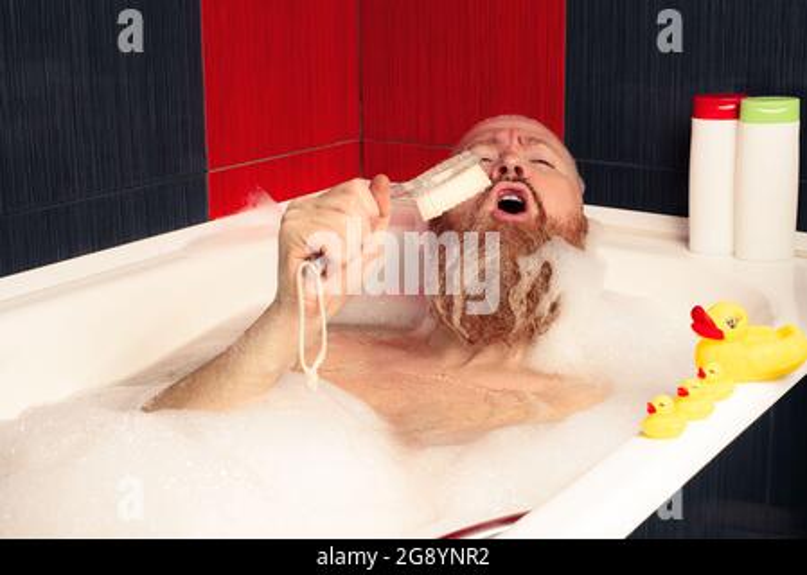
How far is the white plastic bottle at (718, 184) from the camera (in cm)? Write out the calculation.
Edge pixels: (717, 93), (707, 254)
True size ≈ 27.1 cm
Size in the image = sqrt((717 - 707)^2 + (254 - 93)^2) = 161 px
Focal length ≈ 1290 px
Distance from the camera = focal length * true size / size in the image = 1290 * 27.1 / 161 = 217.1 cm
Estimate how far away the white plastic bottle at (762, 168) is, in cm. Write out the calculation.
Edge pixels: (768, 96), (765, 261)
True size ≈ 26.7 cm
Size in the image = sqrt((768 - 765)^2 + (261 - 96)^2) = 165 px
Distance from the camera = focal length * true size / size in the image = 1290 * 26.7 / 165 = 208.7 cm
